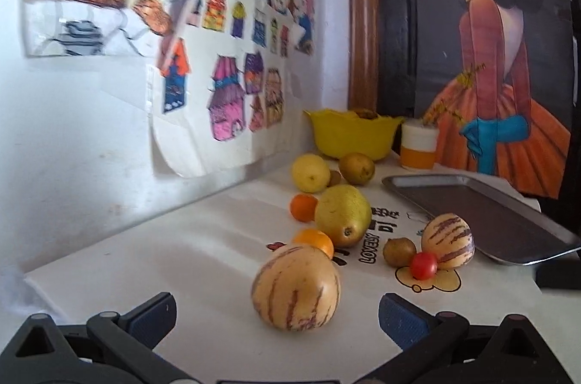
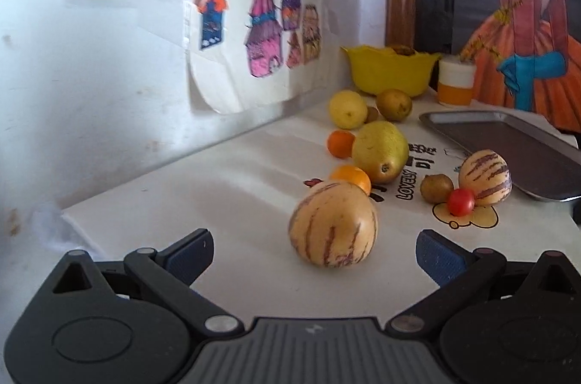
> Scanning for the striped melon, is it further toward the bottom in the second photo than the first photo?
No.
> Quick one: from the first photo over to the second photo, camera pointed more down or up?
Down.
